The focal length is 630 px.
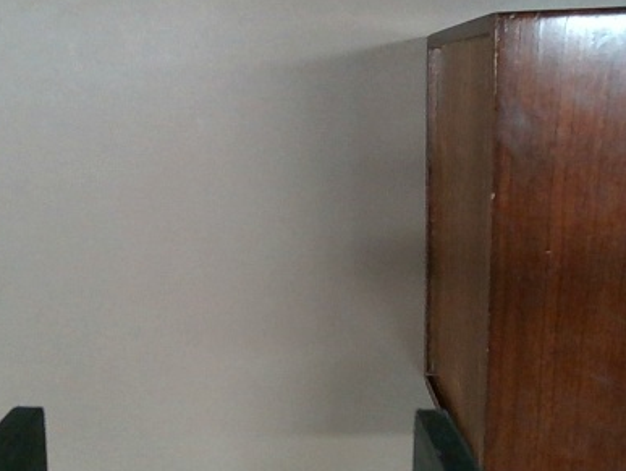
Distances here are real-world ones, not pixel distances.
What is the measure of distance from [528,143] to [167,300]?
1.299ft

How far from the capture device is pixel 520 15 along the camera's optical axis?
384mm

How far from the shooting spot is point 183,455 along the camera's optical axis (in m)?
0.688

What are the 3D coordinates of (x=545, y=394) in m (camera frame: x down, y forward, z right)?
(0.107, 0.442, 0.157)

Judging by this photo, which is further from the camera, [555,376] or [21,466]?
[555,376]

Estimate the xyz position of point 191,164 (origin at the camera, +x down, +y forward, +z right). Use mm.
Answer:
(-71, 611, -120)

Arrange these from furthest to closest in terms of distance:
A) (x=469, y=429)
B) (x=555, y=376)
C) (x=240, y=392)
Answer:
(x=240, y=392), (x=469, y=429), (x=555, y=376)

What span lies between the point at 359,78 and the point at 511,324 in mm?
279

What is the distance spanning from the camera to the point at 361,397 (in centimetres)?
67.4

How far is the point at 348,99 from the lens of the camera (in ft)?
1.964

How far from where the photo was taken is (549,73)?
15.35 inches

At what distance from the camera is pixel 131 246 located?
2.066ft

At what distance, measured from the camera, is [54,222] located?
0.622m

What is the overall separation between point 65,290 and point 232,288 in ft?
0.573

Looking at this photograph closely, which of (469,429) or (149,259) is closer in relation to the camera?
(469,429)

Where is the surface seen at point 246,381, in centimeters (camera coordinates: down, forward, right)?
(15.3, 66.8, -7.1)

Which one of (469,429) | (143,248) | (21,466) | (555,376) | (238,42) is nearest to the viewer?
(21,466)

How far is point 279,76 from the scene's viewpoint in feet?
1.943

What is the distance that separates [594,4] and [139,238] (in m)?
0.488

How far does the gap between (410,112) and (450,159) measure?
102 millimetres

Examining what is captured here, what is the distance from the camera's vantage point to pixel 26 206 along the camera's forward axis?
0.618 meters

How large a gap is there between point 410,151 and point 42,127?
1.187ft

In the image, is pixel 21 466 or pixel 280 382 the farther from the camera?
pixel 280 382
